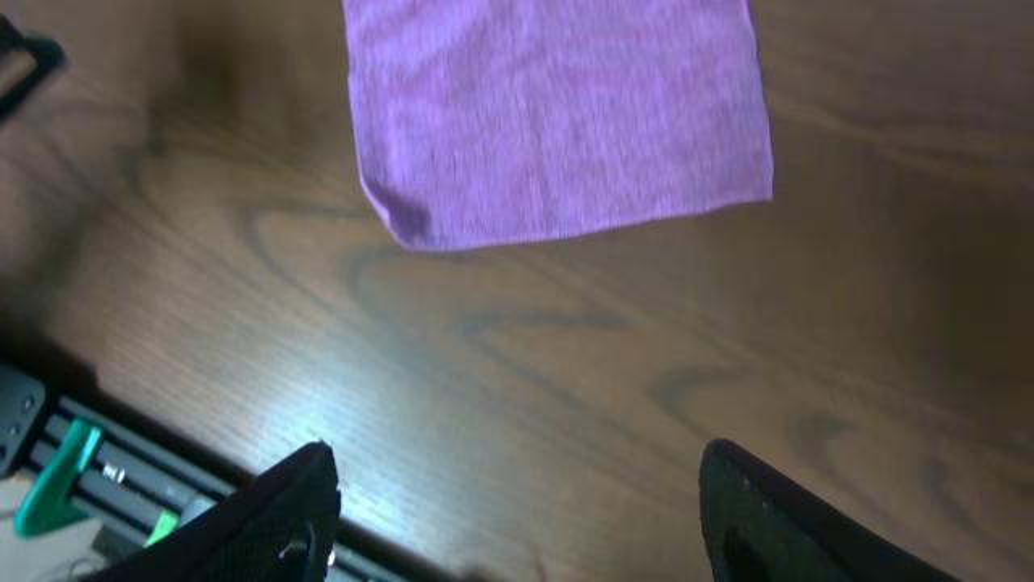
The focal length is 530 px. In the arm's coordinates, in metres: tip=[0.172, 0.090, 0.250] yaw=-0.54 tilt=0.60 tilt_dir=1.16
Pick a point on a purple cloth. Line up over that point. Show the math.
Purple cloth: pixel (561, 118)
Spot straight below the gripper: (546, 407)
Gap right in the picture: about 0.011 m
Gap up in the picture: about 0.204 m
Picture right, in the arm's axes = (cos(yaw), sin(yaw)) = (cos(-0.54), sin(-0.54)) = (0.858, -0.514)
Picture up, in the arm's axes = (-sin(yaw), cos(yaw)) = (0.514, 0.858)
Move = gap right * picture right + gap up * picture up = 0.011 * (0.858, -0.514) + 0.204 * (0.514, 0.858) = (0.114, 0.169) m
Goal = tip + move = (0.172, 0.090) + (0.114, 0.169) = (0.286, 0.259) m
Distance to move = sqrt(0.114^2 + 0.169^2) = 0.204 m
Lined up before the move (within 0.02 m)? 0.204 >= 0.02, so no
